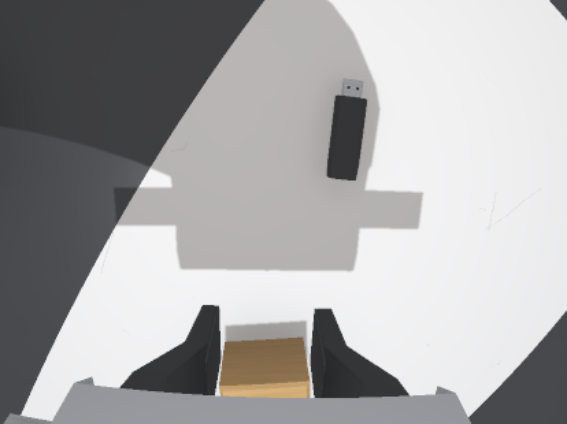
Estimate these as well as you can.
Q1. How far from the camera would you say the plug at 347,131 is (cm)? Leave out the unit.
A1. 17.2

Q2. Tell me the distance between the camera and the point at 540,110. Report lengths in cm. Leave out the unit.
A2. 18.0

Q3. How far off is the cube at 265,368 from whoever took this picture (cm)? Leave out the unit.
A3. 18.0

